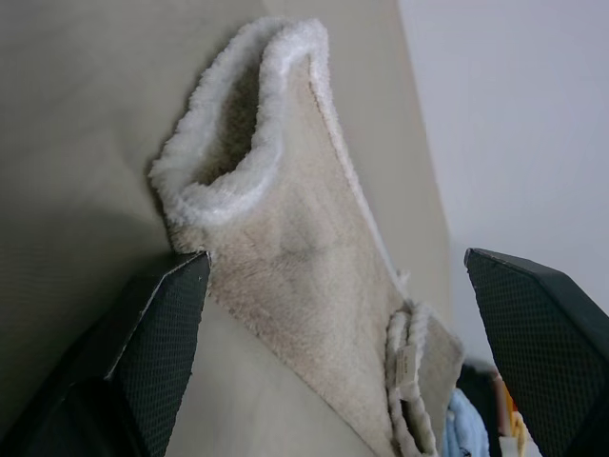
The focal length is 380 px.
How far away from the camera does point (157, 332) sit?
2.70 inches

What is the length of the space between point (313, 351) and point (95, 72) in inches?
4.32

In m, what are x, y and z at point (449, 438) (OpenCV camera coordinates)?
(0.164, 0.237, 0.422)

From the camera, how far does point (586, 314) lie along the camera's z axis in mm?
64

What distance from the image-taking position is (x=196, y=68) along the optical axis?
0.101 metres

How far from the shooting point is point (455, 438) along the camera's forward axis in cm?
42.0

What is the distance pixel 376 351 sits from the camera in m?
0.200

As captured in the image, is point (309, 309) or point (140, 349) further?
point (309, 309)

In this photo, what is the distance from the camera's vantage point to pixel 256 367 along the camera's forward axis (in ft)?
0.378

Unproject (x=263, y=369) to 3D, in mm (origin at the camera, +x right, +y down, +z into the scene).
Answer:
(-13, 44, 118)

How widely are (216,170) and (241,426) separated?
0.072 m

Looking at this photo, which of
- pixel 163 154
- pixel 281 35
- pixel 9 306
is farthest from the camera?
pixel 281 35

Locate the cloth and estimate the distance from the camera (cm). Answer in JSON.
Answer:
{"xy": [285, 267], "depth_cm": 12.5}

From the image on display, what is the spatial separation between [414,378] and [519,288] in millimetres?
154

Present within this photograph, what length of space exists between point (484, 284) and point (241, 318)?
68mm

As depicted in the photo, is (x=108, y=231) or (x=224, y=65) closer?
(x=108, y=231)

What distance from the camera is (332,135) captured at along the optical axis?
0.583ft

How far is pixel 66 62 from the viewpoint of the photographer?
0.072 m
